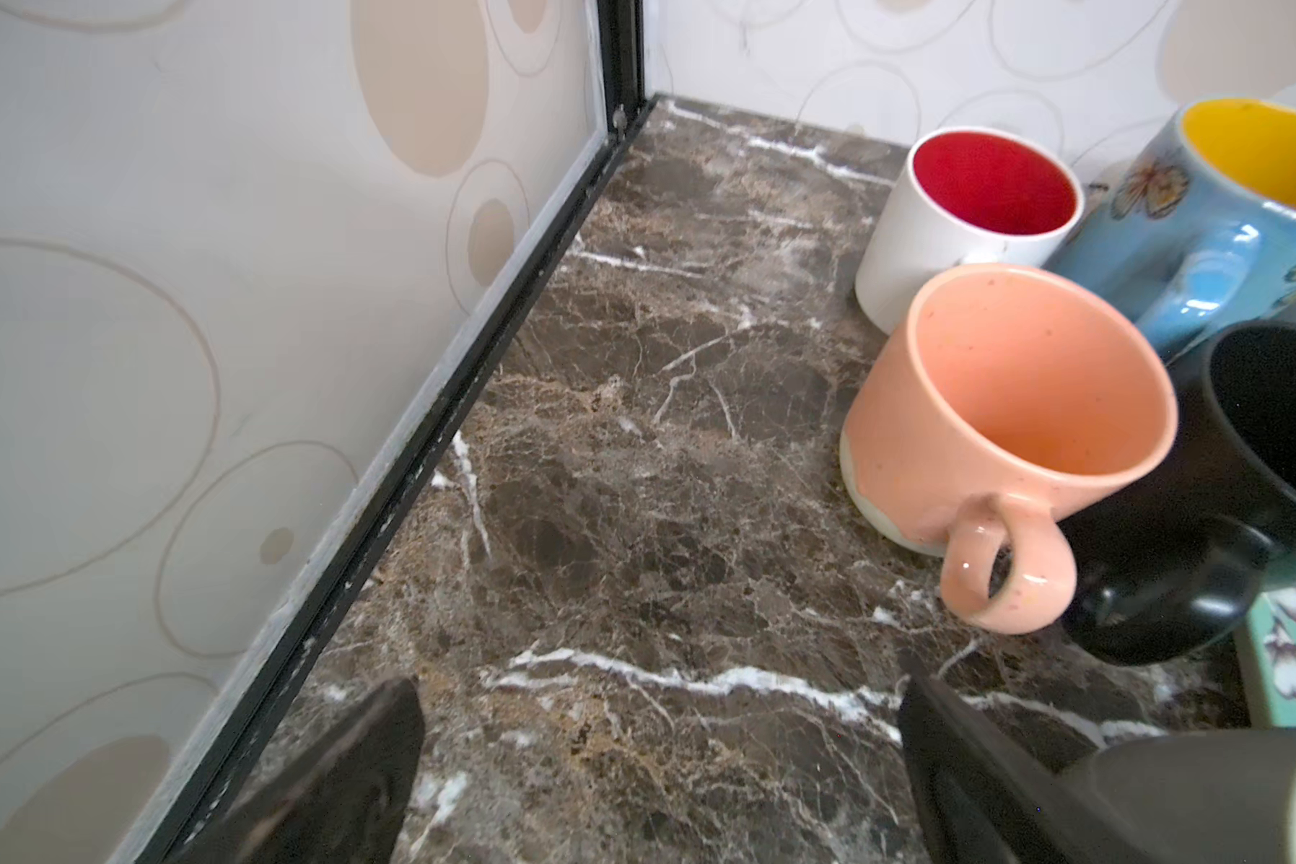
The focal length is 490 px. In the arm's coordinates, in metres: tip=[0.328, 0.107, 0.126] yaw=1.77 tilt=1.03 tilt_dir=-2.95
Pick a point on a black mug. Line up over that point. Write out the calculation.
Black mug: at (1181, 513)
Spot straight below the gripper: (662, 730)
Error right in the picture ≈ 0.181 m
Error up in the picture ≈ 0.057 m
Picture right, in the arm's axes = (cos(yaw), sin(yaw)) = (cos(1.77), sin(1.77)) = (-0.198, 0.980)
Picture up, in the arm's axes = (-sin(yaw), cos(yaw)) = (-0.980, -0.198)
Move = error right · picture right + error up · picture up = 0.181 · (-0.198, 0.980) + 0.057 · (-0.980, -0.198) = (-0.092, 0.166) m
New position = tip + move = (0.328, 0.107) + (-0.092, 0.166) = (0.236, 0.273) m
Length of the move = √((-0.092)² + 0.166²) = 0.190 m
Lined up to begin with (within 0.02 m)? 0.190 ≥ 0.02, so no
